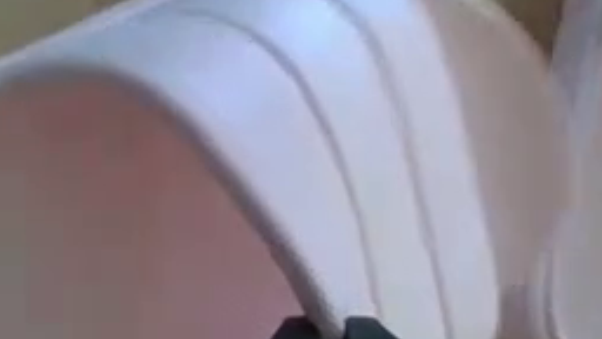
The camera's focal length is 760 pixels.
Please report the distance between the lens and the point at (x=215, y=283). Maybe 5.7 inches.
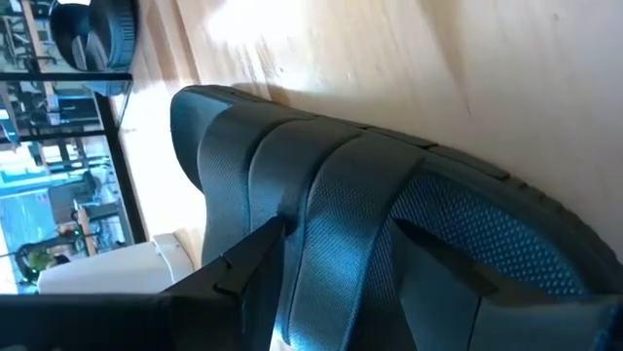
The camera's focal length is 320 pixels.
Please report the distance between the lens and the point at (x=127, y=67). Maybe 16.5 inches.
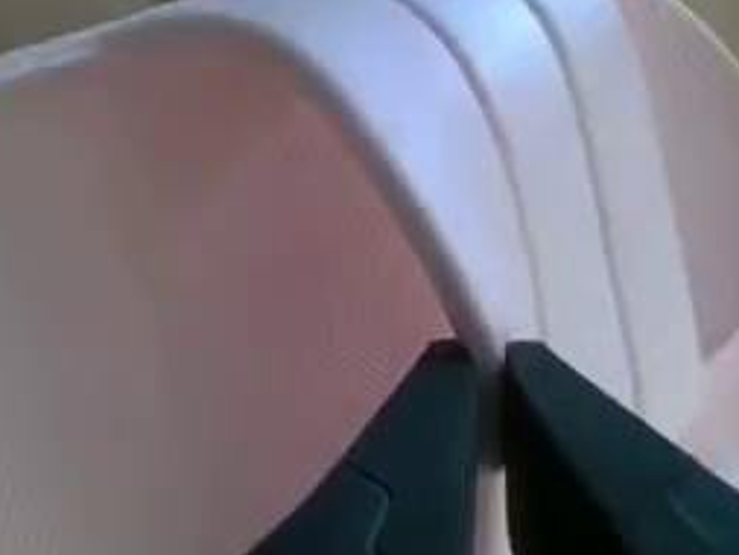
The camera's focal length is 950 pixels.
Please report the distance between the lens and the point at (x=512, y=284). Maybe 4.6 inches.
